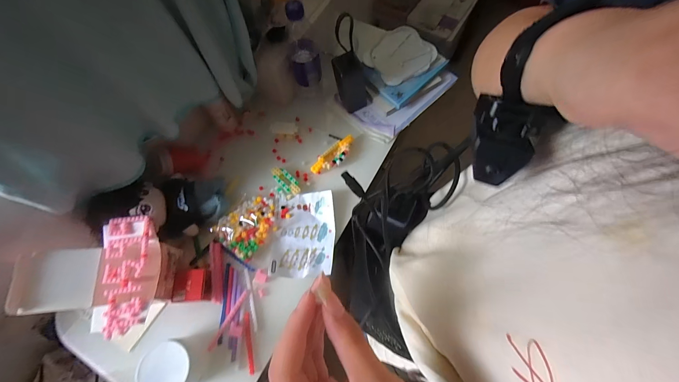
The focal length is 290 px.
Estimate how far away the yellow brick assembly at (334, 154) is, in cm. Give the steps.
Endpoints: (312, 173), (353, 138)
Actual span ≈ 11.5 cm
Span in pixels = sqrt((353 - 312)^2 + (173 - 138)^2) = 54 px
Depth = focal length * actual span / span in pixels = 290 * 11.5 / 54 = 61.8 cm
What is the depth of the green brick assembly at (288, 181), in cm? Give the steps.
Endpoints: (277, 167), (295, 194)
Actual span ≈ 6.8 cm
Span in pixels = sqrt((295 - 277)^2 + (194 - 167)^2) = 32 px
Depth = focal length * actual span / span in pixels = 290 * 6.8 / 32 = 61.6 cm
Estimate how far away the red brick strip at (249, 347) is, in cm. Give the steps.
Endpoints: (245, 312), (251, 375)
Actual span ≈ 10.7 cm
Span in pixels = sqrt((251 - 245)^2 + (375 - 312)^2) = 63 px
Depth = focal length * actual span / span in pixels = 290 * 10.7 / 63 = 49.3 cm
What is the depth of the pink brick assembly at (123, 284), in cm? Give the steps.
Endpoints: (136, 216), (118, 336)
Actual span ≈ 18.6 cm
Span in pixels = sqrt((136 - 118)^2 + (336 - 216)^2) = 121 px
Depth = focal length * actual span / span in pixels = 290 * 18.6 / 121 = 44.6 cm
